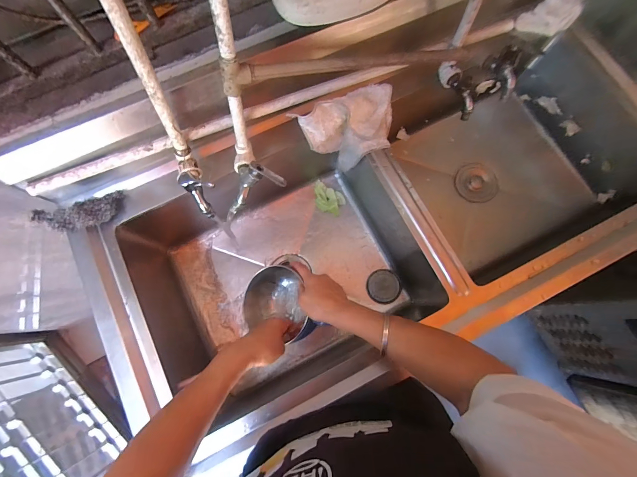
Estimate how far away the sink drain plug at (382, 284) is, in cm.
72.6
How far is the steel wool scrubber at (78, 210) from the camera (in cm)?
53.1
